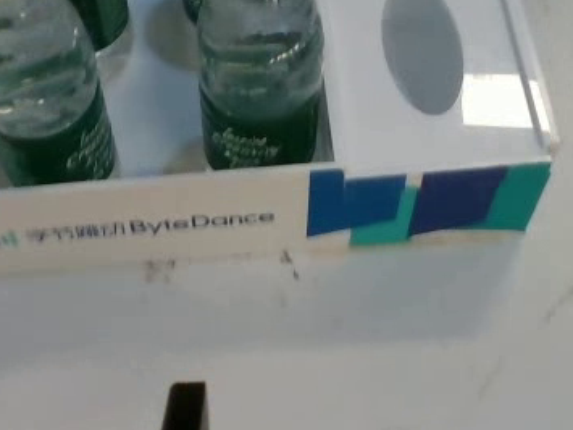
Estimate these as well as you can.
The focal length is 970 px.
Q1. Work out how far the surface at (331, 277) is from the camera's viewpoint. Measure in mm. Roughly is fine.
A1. Roughly 534 millimetres

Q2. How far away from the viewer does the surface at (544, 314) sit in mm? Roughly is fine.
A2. Roughly 523 millimetres

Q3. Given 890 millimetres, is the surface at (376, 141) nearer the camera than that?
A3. Yes

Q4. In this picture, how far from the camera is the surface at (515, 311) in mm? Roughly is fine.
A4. Roughly 524 millimetres

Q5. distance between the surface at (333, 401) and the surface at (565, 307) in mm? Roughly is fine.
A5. Roughly 134 millimetres

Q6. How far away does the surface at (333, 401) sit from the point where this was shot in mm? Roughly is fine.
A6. Roughly 498 millimetres

